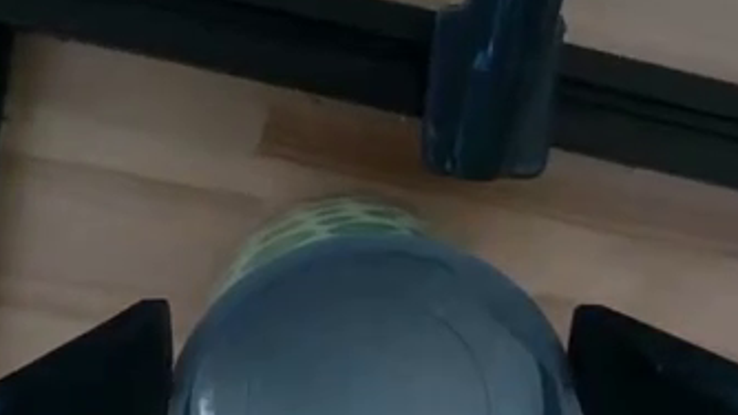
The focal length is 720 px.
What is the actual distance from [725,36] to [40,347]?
153 millimetres

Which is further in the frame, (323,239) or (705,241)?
(705,241)

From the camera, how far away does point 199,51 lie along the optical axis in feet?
0.419

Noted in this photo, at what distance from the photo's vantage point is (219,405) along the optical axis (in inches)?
4.16

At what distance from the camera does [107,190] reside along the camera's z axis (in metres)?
0.147

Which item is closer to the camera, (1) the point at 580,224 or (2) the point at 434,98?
(2) the point at 434,98

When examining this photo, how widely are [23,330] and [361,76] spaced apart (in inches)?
3.62

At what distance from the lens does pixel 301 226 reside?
4.80 inches

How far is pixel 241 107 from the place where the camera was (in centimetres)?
14.6

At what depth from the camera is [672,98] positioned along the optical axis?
0.441 feet

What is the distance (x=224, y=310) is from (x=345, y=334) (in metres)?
0.018

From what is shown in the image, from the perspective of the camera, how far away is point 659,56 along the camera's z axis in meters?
0.138

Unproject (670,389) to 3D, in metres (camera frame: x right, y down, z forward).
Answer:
(0.035, 0.021, 0.084)

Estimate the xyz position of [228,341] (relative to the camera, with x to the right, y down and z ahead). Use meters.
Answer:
(-0.021, 0.020, 0.104)

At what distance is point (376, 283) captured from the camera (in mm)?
105

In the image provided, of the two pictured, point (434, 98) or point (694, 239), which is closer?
point (434, 98)
